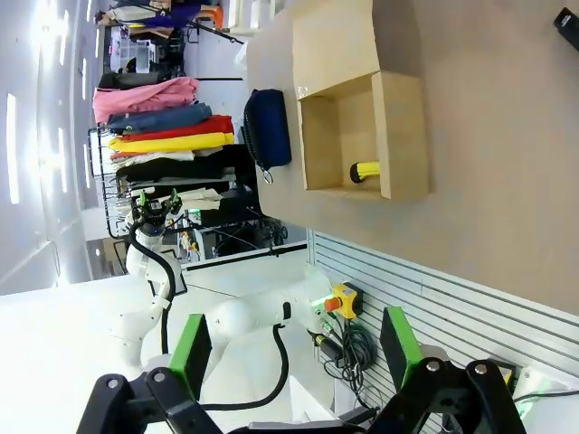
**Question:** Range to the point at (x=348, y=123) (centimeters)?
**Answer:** 61.4cm.

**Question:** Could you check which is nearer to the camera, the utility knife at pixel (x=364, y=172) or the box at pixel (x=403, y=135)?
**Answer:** The box.

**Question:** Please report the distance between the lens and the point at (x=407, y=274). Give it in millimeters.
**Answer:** 720mm.

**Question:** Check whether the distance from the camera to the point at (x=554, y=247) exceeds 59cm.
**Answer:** No.

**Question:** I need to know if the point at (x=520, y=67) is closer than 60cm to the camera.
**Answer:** Yes.

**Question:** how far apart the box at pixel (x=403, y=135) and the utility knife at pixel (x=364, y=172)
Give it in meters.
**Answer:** 0.153m.

